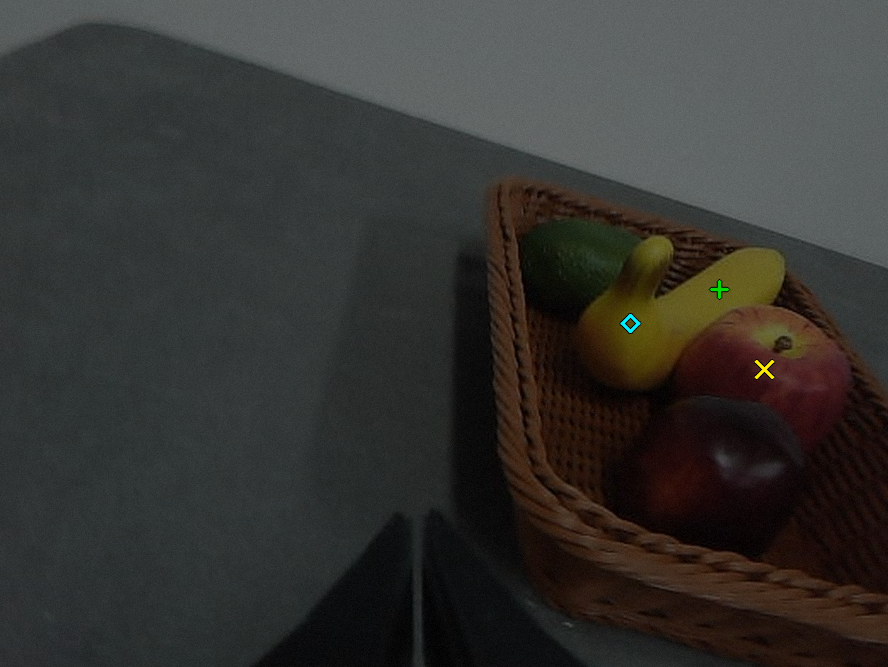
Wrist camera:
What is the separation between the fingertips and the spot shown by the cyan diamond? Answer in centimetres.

approximately 22.9cm

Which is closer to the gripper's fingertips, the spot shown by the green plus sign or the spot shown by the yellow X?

the spot shown by the yellow X

